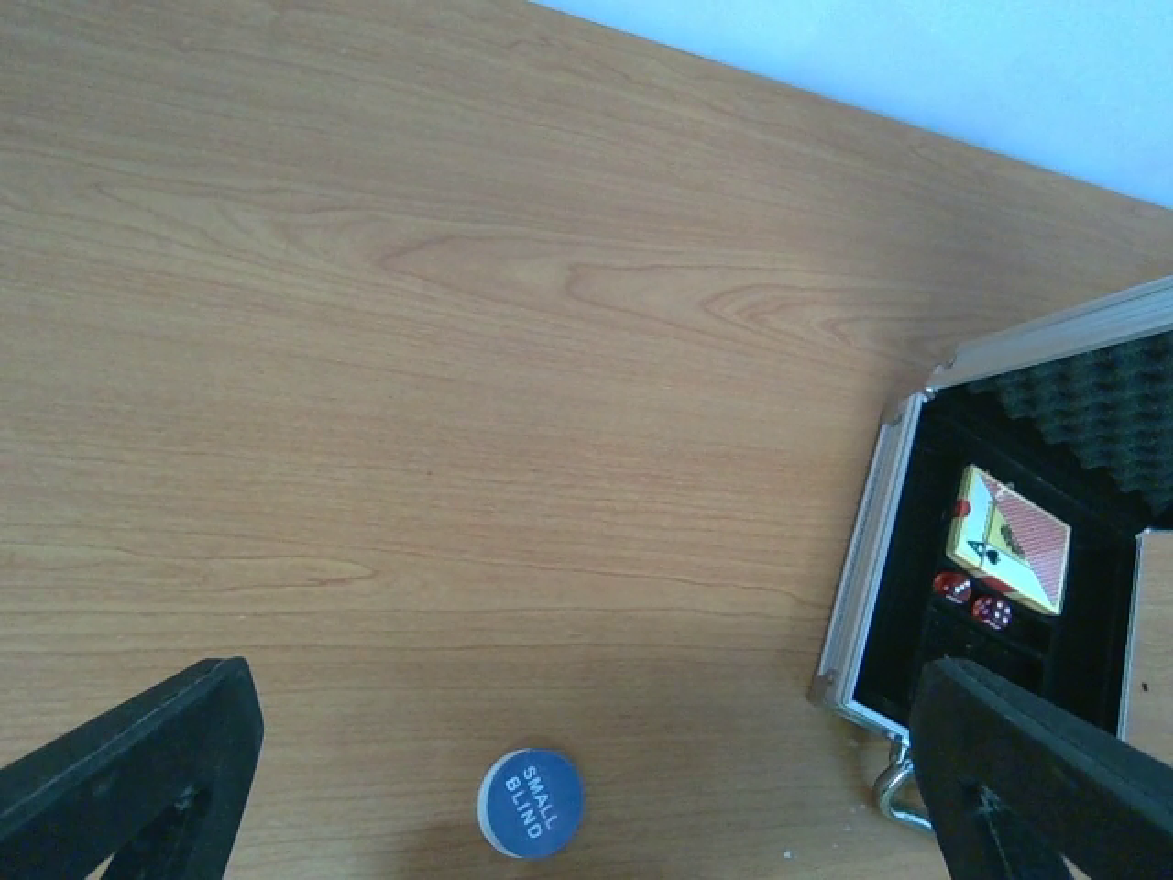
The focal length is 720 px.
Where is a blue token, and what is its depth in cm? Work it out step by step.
Location: (530, 802)
Edge pixels: (477, 803), (583, 803)
Size in the image = 583 - 477 = 106 px
Physical size ~ 5.1 cm
Depth = focal length * physical size / size in the image = 720 * 5.1 / 106 = 34.6 cm
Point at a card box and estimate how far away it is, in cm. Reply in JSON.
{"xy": [1008, 538], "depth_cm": 46.1}
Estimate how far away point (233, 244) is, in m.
0.359
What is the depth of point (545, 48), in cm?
46.4
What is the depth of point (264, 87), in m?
0.388
